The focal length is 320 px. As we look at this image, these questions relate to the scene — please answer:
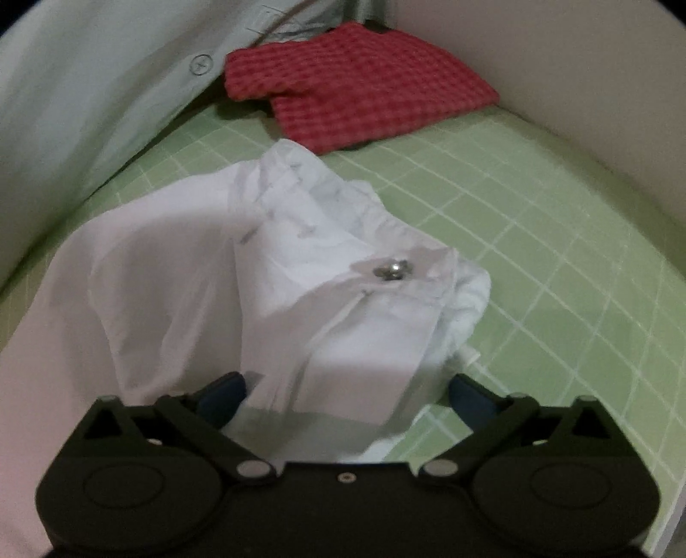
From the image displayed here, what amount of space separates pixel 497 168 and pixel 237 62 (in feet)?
0.960

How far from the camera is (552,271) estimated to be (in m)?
0.194

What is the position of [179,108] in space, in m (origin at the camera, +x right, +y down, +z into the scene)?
(-0.192, -0.214, 0.274)

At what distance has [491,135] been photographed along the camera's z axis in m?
0.303

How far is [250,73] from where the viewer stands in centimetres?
26.2

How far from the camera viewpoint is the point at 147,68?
7.83 inches

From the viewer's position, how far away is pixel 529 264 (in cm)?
19.7

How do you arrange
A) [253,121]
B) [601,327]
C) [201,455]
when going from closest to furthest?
[201,455] < [601,327] < [253,121]

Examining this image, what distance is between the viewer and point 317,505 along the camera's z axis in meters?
0.046

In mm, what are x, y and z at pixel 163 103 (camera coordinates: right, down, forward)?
(-200, -209, 250)

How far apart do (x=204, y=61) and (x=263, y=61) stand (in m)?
0.065

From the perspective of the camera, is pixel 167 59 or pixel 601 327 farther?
pixel 167 59

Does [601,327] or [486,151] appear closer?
[601,327]

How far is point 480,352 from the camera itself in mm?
161

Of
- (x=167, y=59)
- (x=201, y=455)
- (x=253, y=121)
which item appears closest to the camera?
(x=201, y=455)

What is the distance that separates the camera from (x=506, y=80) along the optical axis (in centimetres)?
29.7

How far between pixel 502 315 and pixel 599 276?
0.358ft

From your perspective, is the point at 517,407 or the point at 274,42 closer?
the point at 517,407

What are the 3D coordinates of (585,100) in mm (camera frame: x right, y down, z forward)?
(276, -231, 239)

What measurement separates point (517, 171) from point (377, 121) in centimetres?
14.3

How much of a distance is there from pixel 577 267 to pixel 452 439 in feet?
0.549

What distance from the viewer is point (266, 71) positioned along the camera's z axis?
26.2 centimetres

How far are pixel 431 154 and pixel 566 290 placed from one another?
0.171m
